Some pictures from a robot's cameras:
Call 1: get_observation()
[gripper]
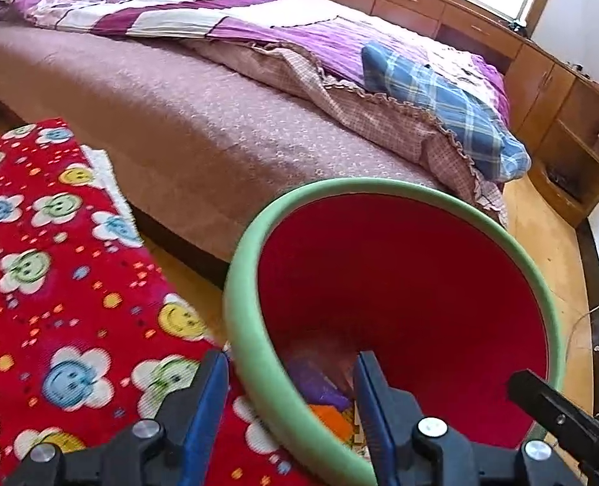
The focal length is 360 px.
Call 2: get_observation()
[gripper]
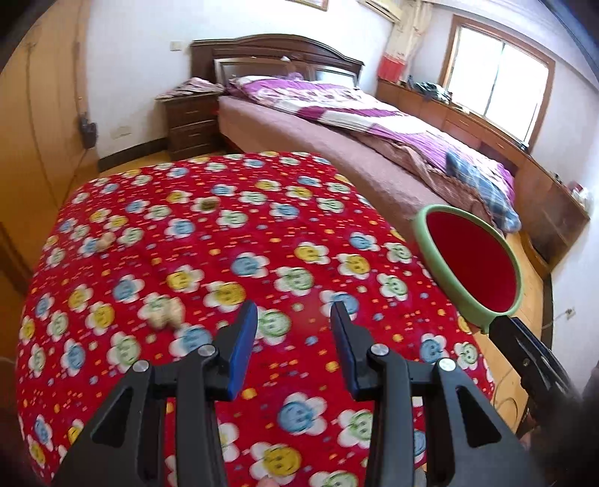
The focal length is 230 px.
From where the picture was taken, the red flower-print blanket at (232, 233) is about 11.0 inches away.
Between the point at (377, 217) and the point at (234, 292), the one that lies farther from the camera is the point at (377, 217).
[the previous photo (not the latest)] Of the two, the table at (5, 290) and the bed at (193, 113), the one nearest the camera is the table.
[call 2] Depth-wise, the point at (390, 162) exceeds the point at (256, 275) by 22.2 inches.
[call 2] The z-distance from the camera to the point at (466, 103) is 81.8 inches.
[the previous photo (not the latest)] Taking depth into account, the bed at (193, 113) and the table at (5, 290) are 19.8 inches apart.
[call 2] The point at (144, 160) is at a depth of 59.9 inches.
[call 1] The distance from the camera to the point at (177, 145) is 24.4 inches.
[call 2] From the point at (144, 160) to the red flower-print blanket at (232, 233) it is 73.6 inches.
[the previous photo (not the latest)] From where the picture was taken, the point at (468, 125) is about 20.0 inches away.
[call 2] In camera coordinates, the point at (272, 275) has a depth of 9.4 inches.
